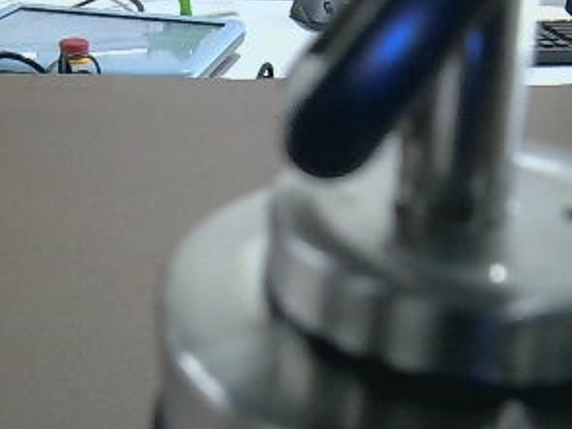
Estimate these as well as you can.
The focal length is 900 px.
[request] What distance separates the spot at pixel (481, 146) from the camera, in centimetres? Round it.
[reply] 17 centimetres
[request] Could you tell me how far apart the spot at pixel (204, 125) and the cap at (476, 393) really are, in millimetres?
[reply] 437 millimetres
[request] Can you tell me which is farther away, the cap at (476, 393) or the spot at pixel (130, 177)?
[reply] the spot at pixel (130, 177)
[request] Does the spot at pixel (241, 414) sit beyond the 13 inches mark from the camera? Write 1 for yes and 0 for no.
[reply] 0
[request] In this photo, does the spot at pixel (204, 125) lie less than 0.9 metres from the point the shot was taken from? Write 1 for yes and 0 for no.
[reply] 1
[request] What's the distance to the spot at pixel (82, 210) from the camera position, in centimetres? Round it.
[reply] 45 centimetres
